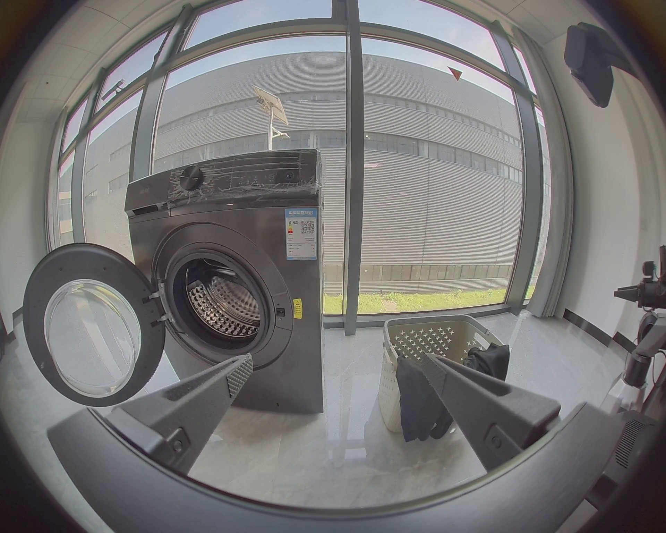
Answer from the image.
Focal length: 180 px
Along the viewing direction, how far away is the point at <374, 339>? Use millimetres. 1057mm
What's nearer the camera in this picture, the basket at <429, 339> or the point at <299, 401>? The point at <299, 401>
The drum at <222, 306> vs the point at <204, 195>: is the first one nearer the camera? No
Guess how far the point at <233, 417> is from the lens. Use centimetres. 51.6cm
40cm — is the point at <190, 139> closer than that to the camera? No
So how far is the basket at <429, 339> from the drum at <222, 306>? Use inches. 32.4in
